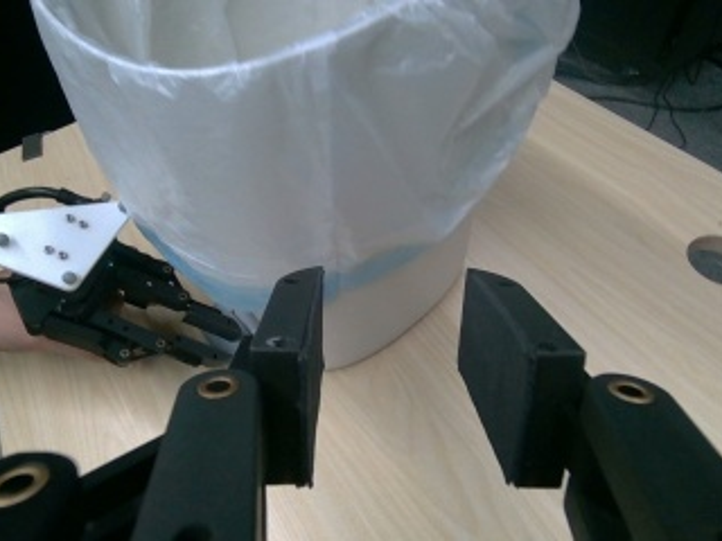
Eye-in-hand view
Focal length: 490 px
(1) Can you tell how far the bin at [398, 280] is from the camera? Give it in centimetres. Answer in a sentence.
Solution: In this image, the depth of the bin at [398, 280] is roughly 29.4cm.
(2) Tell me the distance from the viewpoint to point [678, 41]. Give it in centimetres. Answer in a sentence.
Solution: The depth of point [678, 41] is 141.4cm.
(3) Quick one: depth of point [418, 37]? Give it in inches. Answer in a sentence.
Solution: The z-distance from the camera to point [418, 37] is 6.6in.
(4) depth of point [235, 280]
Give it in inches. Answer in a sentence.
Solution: Looking through the camera, point [235, 280] is about 9.2in away.
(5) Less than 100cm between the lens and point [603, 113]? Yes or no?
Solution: Yes
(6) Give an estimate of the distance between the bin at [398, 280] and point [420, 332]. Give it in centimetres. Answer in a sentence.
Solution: The estimated distance from point [420, 332] to the bin at [398, 280] is 8.1cm.
